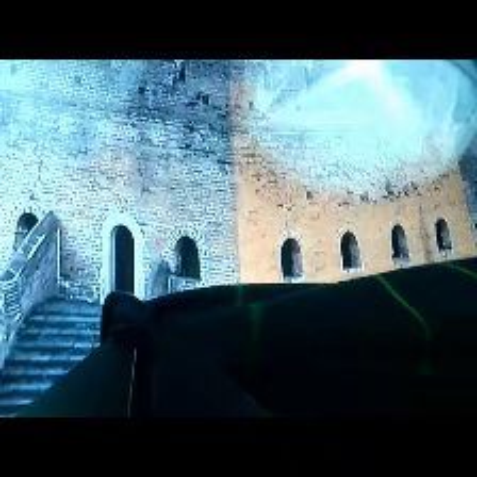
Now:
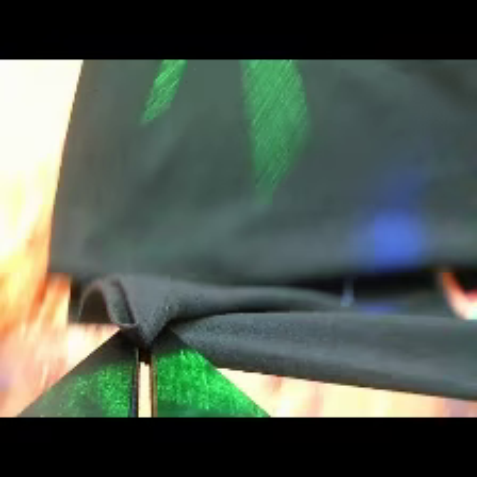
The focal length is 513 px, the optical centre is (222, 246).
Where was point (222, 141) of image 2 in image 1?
out of view
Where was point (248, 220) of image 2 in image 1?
out of view
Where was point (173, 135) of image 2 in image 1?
out of view
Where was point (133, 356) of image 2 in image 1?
on the gripper
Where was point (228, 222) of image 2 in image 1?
out of view
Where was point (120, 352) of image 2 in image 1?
on the gripper
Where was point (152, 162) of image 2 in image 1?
out of view
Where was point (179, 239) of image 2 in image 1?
out of view
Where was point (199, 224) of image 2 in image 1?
out of view
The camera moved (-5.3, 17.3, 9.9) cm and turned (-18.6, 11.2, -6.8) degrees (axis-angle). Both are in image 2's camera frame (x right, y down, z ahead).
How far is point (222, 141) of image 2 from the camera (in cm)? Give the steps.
Same point in image 1: out of view, so can't triangulate
Estimated depth: about 26.2 cm
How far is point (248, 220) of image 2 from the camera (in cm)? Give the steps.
Same point in image 1: out of view, so can't triangulate
Estimated depth: about 26.4 cm
